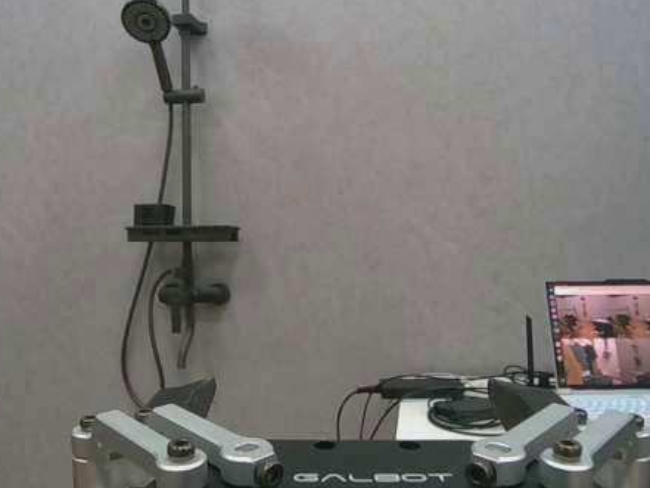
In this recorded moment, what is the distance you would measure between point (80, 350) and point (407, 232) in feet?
3.215

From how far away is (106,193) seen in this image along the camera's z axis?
1616 mm

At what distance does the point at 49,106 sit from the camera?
1.644 metres

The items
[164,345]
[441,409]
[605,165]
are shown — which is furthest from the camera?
[164,345]

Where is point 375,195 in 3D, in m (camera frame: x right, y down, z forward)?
(0.129, -0.125, 1.497)

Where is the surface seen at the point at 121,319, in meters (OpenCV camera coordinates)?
(-0.571, 0.211, 1.611)

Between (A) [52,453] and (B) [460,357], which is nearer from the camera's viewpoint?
(B) [460,357]

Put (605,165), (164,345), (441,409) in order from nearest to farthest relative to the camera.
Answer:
(441,409)
(605,165)
(164,345)

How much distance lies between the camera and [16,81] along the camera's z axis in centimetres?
166.0

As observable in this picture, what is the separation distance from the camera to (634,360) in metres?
1.164

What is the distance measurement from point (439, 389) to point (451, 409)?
0.385 feet

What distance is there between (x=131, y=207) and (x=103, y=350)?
413 mm

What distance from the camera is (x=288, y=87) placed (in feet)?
5.024

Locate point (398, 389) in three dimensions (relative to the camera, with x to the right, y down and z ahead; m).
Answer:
(0.157, 0.313, 1.229)

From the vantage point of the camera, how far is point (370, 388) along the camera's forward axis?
1261 millimetres

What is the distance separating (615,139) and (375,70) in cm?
61.5

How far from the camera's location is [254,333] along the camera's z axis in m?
1.551

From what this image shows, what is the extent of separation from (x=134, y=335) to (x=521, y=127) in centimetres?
116.7

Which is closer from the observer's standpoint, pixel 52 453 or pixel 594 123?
pixel 594 123

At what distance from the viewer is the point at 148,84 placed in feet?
5.229

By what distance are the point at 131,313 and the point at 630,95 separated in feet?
4.614

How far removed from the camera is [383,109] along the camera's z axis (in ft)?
4.891
